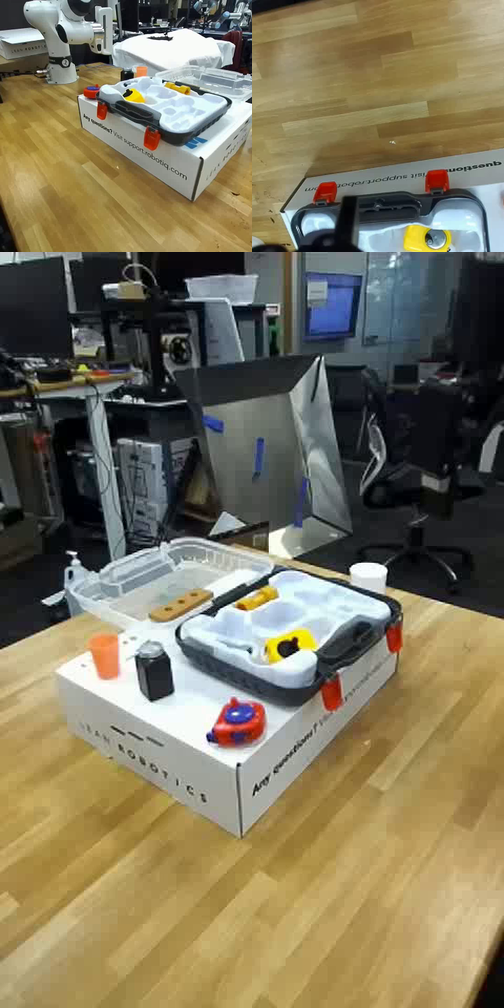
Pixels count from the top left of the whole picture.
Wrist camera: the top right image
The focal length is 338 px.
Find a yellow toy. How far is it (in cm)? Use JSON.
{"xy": [414, 240], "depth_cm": 47.5}
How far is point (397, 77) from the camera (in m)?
0.536
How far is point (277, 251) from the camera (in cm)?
10.8
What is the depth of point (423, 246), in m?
0.477
